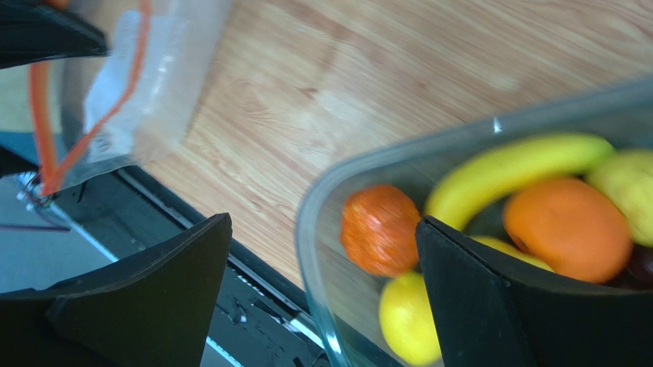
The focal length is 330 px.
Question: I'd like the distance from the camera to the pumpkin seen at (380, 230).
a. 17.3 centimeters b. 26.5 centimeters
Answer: b.

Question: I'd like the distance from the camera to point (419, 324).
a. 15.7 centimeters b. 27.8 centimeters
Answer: b.

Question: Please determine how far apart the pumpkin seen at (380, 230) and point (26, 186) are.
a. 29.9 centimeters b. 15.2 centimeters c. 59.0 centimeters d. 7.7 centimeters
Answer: c.

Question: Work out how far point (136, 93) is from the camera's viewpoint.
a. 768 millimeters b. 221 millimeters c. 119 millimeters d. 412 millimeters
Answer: d.

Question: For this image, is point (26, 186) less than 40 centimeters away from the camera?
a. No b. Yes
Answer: a.

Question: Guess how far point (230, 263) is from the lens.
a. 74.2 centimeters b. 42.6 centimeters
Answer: b.

